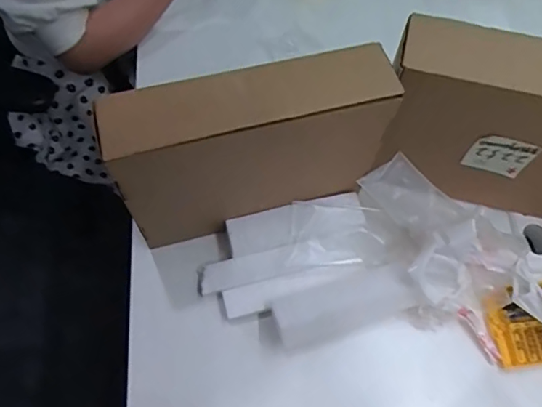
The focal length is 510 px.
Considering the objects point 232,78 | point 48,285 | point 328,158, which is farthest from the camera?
point 48,285

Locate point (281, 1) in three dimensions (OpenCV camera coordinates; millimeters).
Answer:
(19, -361, 906)

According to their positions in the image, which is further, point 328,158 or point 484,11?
point 484,11

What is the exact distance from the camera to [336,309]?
2.348ft

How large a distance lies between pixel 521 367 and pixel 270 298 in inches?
13.98

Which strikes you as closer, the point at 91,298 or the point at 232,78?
the point at 232,78

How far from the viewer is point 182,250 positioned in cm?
76.6

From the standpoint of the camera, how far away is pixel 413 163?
28.62 inches

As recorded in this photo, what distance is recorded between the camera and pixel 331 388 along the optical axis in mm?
694

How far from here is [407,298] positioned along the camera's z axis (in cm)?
71.6

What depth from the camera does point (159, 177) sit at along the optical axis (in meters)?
0.576

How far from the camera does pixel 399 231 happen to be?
29.72 inches

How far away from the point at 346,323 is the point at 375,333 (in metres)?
0.042

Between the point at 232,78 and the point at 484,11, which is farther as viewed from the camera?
the point at 484,11

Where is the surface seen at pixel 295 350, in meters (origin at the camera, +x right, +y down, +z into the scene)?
(0.034, 0.204, 0.706)

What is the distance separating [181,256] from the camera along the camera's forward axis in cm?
76.1

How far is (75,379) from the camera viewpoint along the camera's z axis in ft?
5.074

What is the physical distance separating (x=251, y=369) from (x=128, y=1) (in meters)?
0.615

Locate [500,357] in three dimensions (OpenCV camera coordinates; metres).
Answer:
(0.315, 0.212, 0.699)

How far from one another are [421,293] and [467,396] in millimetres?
150

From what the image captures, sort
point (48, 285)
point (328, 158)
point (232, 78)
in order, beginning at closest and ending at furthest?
point (232, 78) → point (328, 158) → point (48, 285)

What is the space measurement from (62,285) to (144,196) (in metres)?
1.042

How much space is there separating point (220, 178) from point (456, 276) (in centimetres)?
34.2
